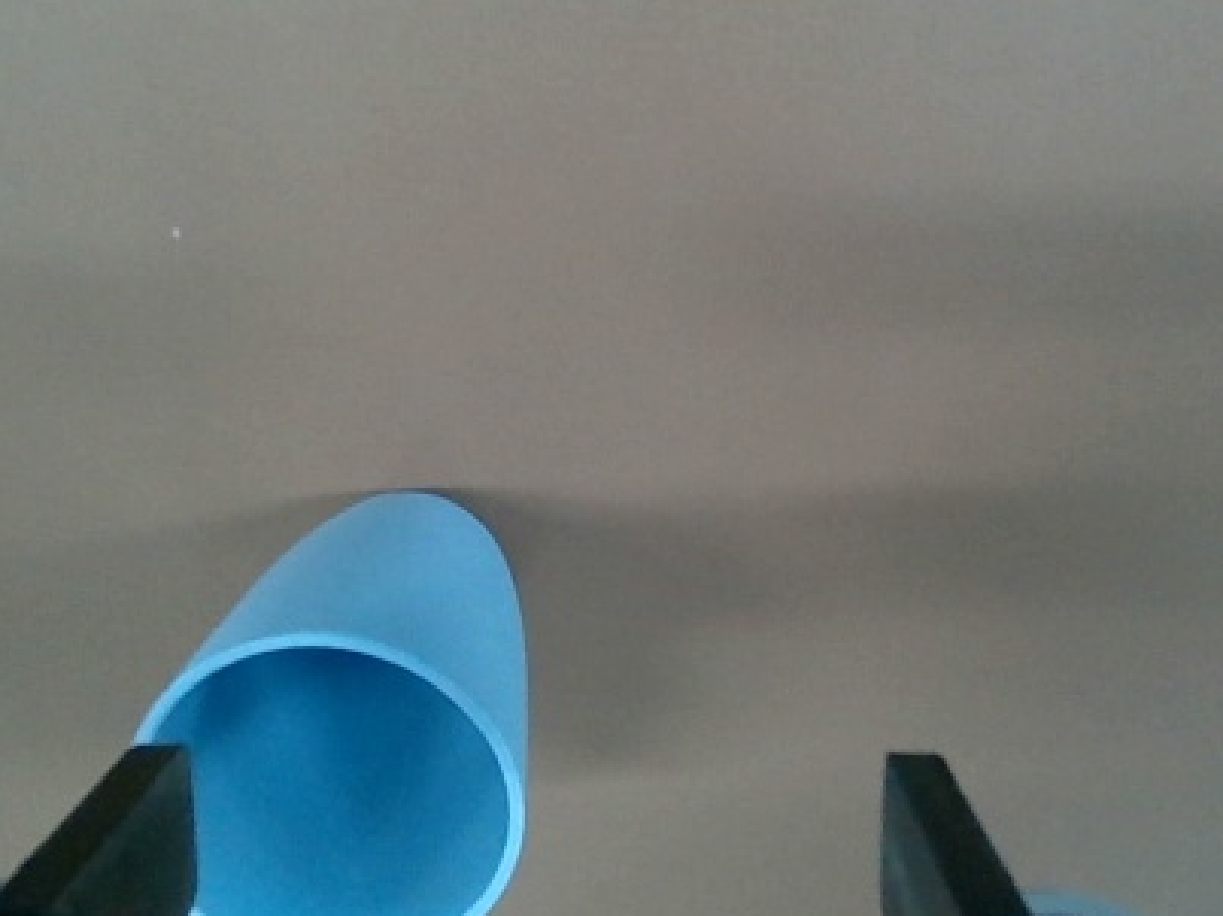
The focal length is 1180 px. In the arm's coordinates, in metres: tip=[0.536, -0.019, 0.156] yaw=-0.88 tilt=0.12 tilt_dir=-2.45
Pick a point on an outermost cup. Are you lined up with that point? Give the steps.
Outermost cup: at (347, 714)
Spot straight below the gripper: (580, 434)
Gap right in the image ≈ -0.062 m
Gap up in the image ≈ -0.068 m
Image right, in the arm's axes = (cos(yaw), sin(yaw)) = (cos(-0.88), sin(-0.88)) = (0.637, -0.771)
Image up, in the arm's axes = (-sin(yaw), cos(yaw)) = (0.771, 0.637)
Move = gap right × image right + gap up × image up = -0.062 × (0.637, -0.771) + (-0.068) × (0.771, 0.637) = (-0.092, 0.004) m
New position = tip + move = (0.536, -0.019) + (-0.092, 0.004) = (0.444, -0.015) m
Length of the move = √((-0.092)² + 0.004²) = 0.092 m
Lined up (within 0.02 m)? 0.092 ≥ 0.02, so no
